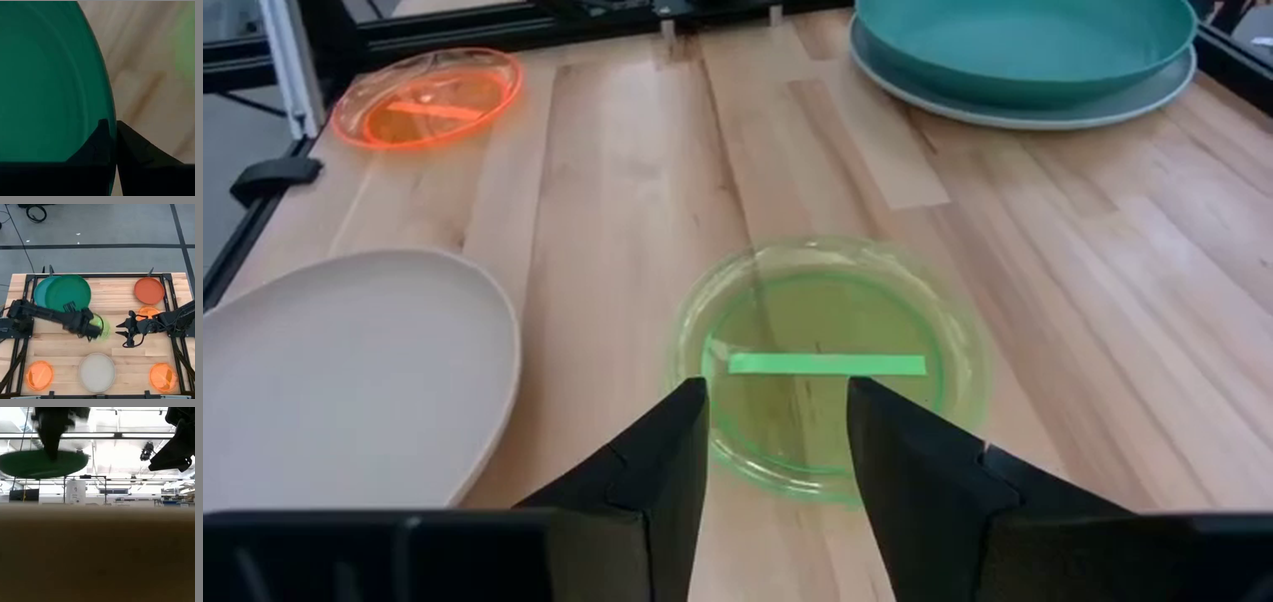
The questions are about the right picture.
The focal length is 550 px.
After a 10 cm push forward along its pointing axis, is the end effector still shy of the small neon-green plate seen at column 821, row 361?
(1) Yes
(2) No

1

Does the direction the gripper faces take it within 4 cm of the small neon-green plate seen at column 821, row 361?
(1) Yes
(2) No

2

